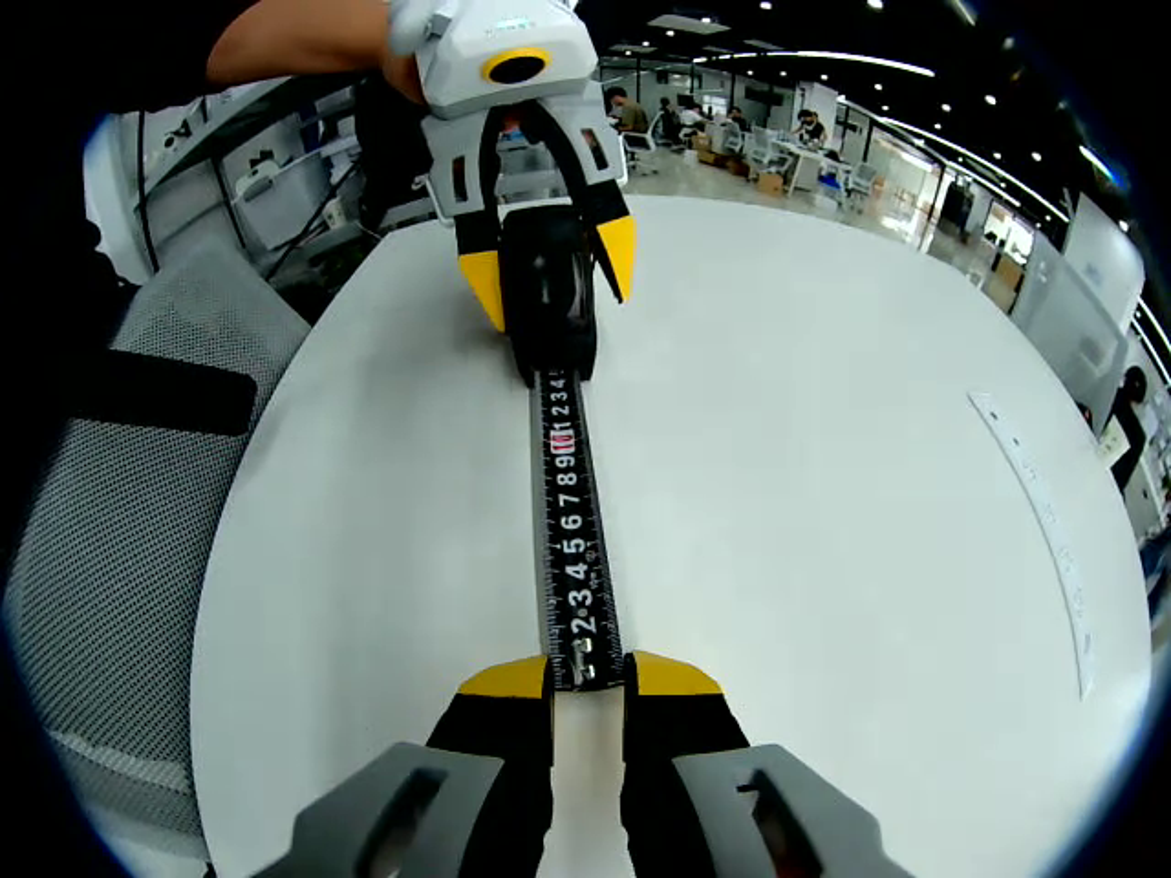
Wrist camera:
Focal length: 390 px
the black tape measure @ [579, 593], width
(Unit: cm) 2.2 cm
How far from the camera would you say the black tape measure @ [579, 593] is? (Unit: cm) 12.9 cm
